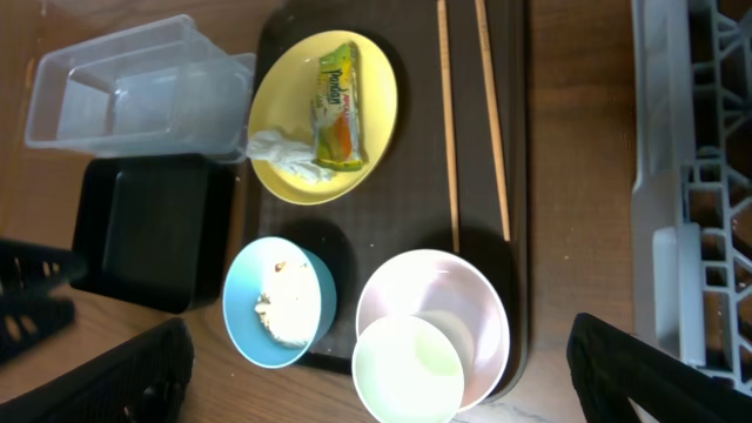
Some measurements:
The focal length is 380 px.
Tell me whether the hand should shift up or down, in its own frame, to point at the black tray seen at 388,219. down
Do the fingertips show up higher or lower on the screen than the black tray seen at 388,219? lower
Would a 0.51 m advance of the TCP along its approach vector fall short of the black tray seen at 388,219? nope
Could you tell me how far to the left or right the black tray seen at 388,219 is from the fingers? 0.013 m to the right
